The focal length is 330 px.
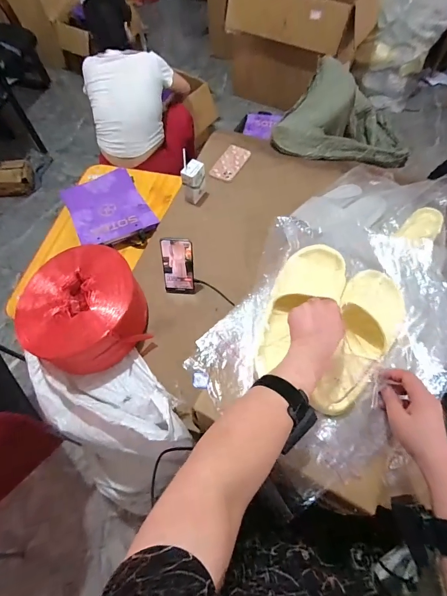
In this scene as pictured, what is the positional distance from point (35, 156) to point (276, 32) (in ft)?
5.625

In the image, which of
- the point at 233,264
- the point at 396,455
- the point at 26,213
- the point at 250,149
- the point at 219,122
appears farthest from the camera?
the point at 219,122

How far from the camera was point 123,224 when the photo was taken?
96.0 centimetres

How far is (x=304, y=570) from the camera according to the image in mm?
335

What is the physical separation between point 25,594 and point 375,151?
6.793ft

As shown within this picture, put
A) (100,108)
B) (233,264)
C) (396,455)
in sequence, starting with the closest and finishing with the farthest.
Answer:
1. (396,455)
2. (233,264)
3. (100,108)

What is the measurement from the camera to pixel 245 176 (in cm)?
109.6

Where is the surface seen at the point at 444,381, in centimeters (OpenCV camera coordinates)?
(34.4, 13.0, 51.6)

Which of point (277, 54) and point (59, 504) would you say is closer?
point (59, 504)

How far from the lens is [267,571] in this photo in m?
0.336

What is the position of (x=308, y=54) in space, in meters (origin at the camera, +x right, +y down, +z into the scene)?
(0.541, -1.540, 2.096)

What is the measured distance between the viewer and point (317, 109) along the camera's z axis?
110.7 centimetres

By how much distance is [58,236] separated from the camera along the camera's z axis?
3.254 ft

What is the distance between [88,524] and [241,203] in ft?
4.266

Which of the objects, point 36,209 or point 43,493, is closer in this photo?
point 43,493

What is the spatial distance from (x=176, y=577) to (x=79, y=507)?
1448 mm

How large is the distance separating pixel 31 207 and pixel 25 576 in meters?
1.819

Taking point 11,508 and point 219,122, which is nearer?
point 11,508

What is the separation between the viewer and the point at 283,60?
218.4 cm

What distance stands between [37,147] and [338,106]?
191.8cm

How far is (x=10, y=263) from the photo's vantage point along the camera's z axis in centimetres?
179.0

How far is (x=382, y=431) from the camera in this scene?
48.6 cm

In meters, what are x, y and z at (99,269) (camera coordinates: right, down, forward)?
(-0.293, -0.066, 0.781)
